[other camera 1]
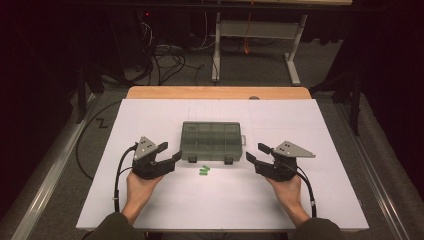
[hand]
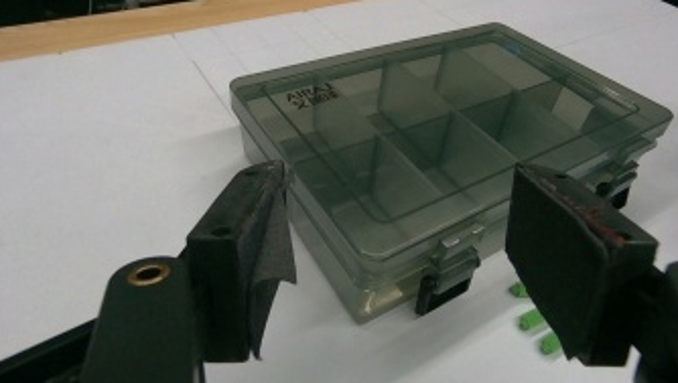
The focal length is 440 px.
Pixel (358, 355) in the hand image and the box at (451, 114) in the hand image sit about thirteen centimetres from each other.
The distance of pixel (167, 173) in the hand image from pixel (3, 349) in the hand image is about ten centimetres.
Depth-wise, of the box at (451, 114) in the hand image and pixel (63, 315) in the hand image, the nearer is pixel (63, 315) in the hand image.
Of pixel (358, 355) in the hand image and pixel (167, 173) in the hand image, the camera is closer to pixel (358, 355) in the hand image.
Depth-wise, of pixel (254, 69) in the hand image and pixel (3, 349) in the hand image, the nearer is pixel (3, 349) in the hand image.
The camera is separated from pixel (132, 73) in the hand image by thirty-one centimetres.
